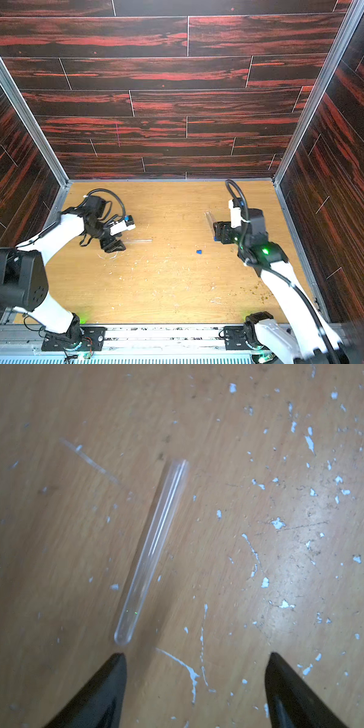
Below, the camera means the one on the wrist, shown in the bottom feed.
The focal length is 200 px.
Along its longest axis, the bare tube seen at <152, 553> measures 0.157 m.
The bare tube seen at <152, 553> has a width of 0.021 m.
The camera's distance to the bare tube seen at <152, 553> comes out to 0.175 m.
